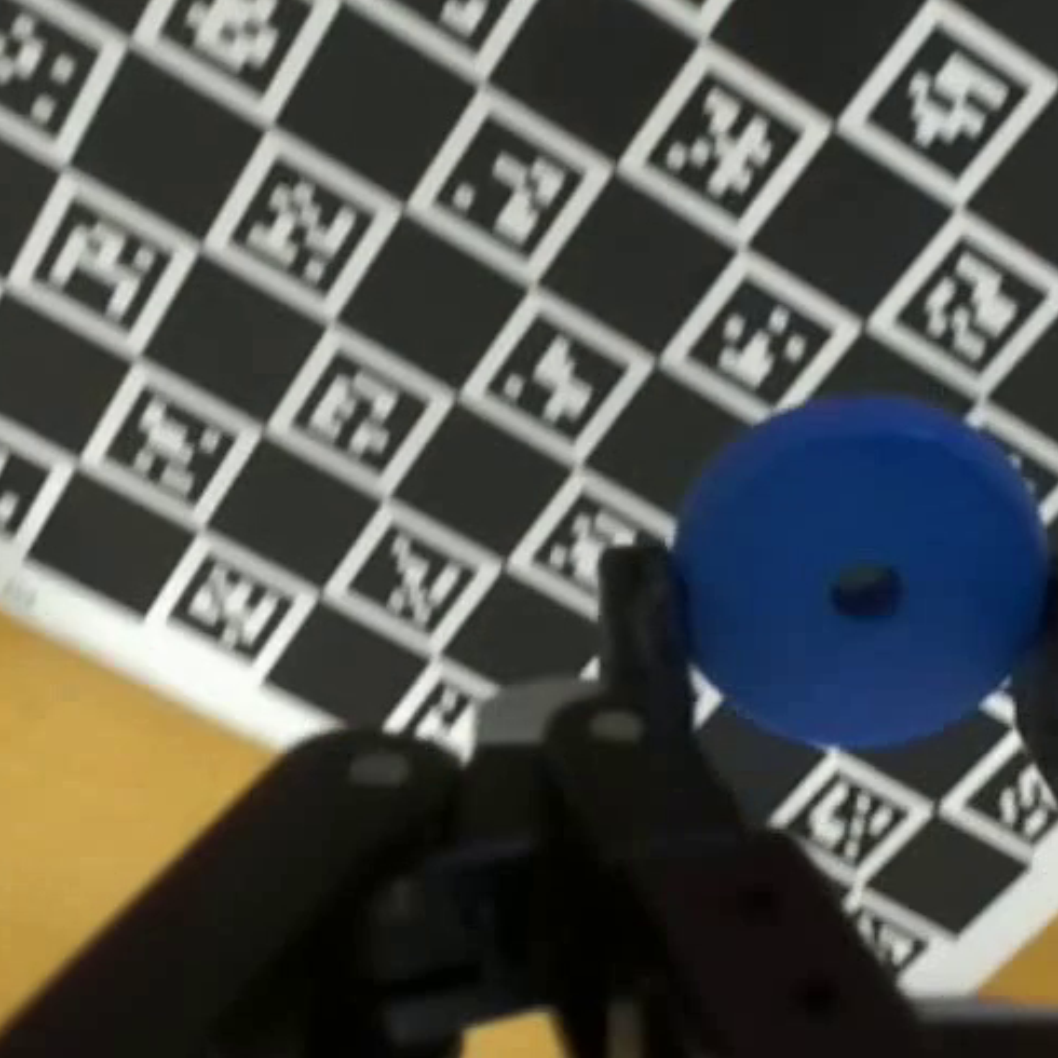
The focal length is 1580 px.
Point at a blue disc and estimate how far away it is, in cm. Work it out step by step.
Location: (856, 551)
Edges: (835, 401), (892, 742)
Size in the image = sqrt((892 - 835)**2 + (742 - 401)**2) = 346 px
Real size ~ 3.7 cm
Distance = focal length * real size / size in the image = 1580 * 3.7 / 346 = 16.9 cm
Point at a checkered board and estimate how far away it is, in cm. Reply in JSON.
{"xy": [126, 87], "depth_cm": 20.1}
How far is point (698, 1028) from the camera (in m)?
0.09
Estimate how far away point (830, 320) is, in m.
0.21
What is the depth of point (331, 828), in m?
0.11
